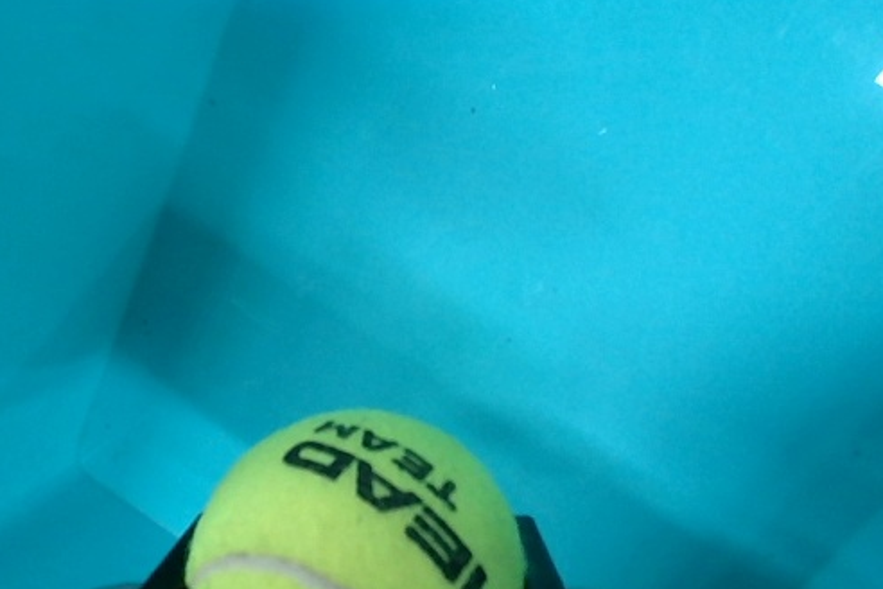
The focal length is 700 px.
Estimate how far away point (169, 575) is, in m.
0.128
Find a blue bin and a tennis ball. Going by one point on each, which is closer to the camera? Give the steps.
Blue bin: pixel (582, 164), depth ≈ 18.1 cm
Tennis ball: pixel (354, 568), depth ≈ 10.4 cm
Comparison: 10.4 < 18.1
Closer: tennis ball
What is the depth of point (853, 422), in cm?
18.1
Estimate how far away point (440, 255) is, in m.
0.199
